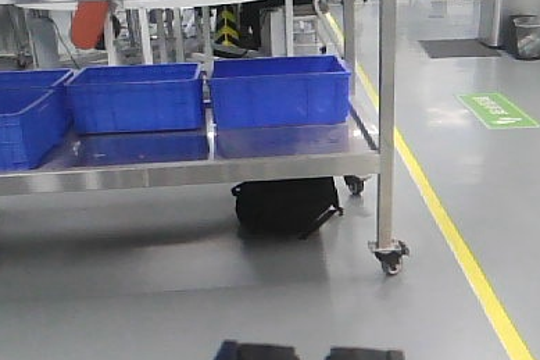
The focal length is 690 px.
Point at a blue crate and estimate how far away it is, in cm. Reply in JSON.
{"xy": [300, 89], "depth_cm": 218.6}
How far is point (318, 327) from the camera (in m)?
1.83
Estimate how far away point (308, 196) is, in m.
2.30
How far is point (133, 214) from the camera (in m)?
2.56
